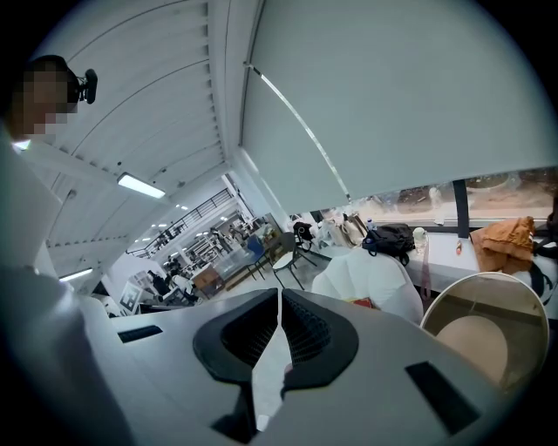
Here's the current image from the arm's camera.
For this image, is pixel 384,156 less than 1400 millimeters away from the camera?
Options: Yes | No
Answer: Yes
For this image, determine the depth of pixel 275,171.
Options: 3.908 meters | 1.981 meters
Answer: 1.981 meters
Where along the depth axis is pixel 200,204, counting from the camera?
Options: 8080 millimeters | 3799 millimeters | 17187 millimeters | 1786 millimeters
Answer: 3799 millimeters
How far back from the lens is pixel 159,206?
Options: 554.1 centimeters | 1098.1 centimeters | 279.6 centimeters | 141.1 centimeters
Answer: 279.6 centimeters
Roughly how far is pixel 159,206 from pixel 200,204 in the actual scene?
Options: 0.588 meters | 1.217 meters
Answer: 1.217 meters
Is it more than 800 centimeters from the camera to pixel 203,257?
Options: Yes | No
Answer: No
